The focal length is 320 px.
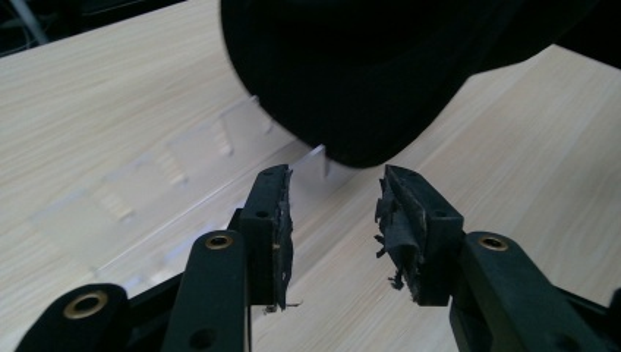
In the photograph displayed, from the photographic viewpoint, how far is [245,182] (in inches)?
9.88

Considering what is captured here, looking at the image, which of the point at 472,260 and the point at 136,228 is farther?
the point at 136,228

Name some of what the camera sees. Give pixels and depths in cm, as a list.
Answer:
- black cloth cap [352,66]: 17.3 cm

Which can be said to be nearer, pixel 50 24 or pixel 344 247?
pixel 344 247

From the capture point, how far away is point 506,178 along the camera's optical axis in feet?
0.892

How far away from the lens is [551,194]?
26.3 centimetres

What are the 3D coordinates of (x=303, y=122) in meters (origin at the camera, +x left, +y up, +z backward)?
(0.003, 0.034, -0.203)

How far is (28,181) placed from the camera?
25.2 centimetres

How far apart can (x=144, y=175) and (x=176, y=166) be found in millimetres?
22

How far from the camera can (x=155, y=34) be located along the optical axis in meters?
0.388

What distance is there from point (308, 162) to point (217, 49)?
0.253 metres

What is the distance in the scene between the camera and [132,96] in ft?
1.042

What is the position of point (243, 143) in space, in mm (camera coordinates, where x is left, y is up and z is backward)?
(48, 24, -235)

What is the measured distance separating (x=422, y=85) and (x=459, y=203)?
14.1 cm

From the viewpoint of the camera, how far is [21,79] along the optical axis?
0.324 meters

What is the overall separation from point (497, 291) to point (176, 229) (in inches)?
8.50

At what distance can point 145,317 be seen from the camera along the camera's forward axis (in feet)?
0.203

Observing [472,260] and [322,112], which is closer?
[472,260]
